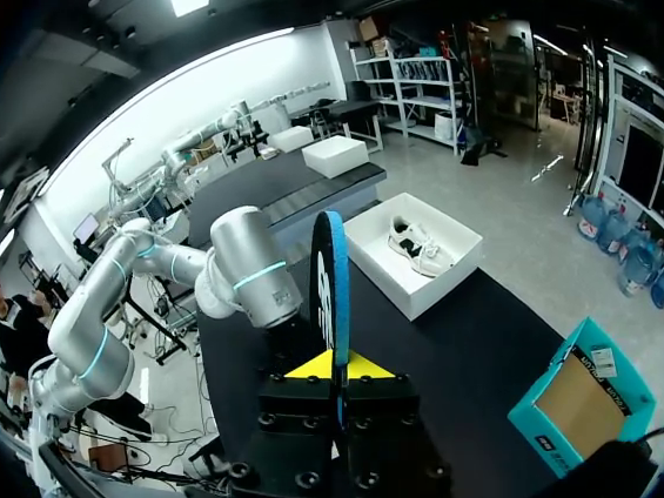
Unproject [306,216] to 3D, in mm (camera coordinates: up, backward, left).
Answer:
(176, -1333, 141)

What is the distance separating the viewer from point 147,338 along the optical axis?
1.961m

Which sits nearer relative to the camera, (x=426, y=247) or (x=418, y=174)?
(x=426, y=247)

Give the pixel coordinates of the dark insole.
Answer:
(332, 288)

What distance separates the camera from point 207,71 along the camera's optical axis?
3040mm

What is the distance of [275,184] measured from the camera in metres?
1.648

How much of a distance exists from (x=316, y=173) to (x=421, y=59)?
2.613 m

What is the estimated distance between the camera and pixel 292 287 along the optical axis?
1.259 feet

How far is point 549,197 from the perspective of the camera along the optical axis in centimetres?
191.8

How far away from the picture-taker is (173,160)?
1.060 metres

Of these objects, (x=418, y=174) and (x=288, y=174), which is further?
(x=418, y=174)

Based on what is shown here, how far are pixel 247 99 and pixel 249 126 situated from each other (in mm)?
3166

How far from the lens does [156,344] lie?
1847 millimetres

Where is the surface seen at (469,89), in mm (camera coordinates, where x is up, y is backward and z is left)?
(2173, -2420, -1804)

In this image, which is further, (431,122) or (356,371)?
(431,122)

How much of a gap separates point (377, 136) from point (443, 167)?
1.245 m

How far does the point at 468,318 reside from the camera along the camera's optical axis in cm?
61.4

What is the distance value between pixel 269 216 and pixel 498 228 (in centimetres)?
188.9
